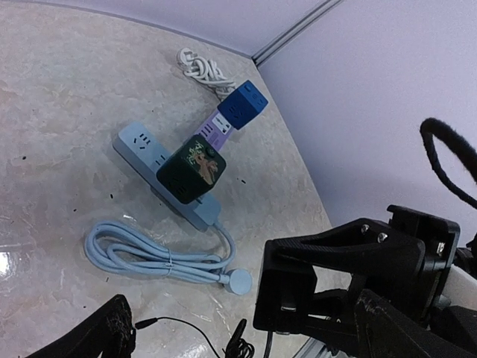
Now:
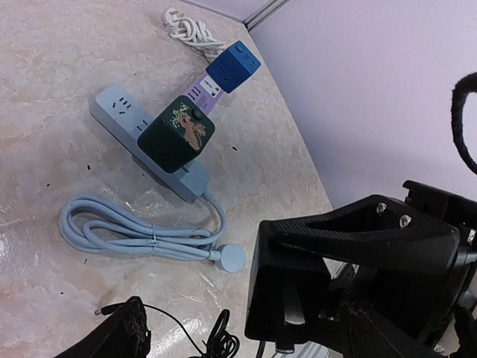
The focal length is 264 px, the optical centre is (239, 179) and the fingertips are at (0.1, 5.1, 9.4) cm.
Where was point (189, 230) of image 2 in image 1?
[201, 256]
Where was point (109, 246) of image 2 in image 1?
[130, 267]
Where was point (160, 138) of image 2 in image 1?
[178, 173]
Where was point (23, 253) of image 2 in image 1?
[50, 269]
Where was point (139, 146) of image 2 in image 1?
[157, 179]
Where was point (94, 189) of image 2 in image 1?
[116, 215]
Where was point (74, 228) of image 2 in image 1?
[99, 249]
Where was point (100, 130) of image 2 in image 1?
[122, 163]
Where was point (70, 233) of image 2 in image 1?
[95, 254]
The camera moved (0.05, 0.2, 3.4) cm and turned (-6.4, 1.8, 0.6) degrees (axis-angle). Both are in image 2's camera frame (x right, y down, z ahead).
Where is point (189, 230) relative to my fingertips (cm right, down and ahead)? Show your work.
Match in image 1: (201, 256)
Lens distortion: small
Corrected for the turn = (201, 256) rotated by (6.4, -1.8, -0.6) degrees = (194, 226)
Parallax in x = 194 - 189 = 5 px, too small to triangulate
Depth ≈ 27.4 cm
Right of the camera ≈ -5.3 cm
Down from the camera ≈ 5.5 cm
From the fingertips = (right, down, depth) - fingertips = (-5.3, 5.5, 27.4) - (0.1, 5.1, 9.4) = (-5.4, 0.4, 18.0) cm
Between the fingers? no
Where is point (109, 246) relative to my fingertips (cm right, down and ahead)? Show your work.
Match in image 1: (130, 267)
Lens distortion: too large to triangulate
Depth ≈ 21.5 cm
Right of the camera ≈ -11.8 cm
Down from the camera ≈ 6.1 cm
From the fingertips = (right, down, depth) - fingertips = (-11.8, 6.1, 21.5) - (0.1, 5.1, 9.4) = (-11.9, 1.0, 12.1) cm
Between the fingers? no
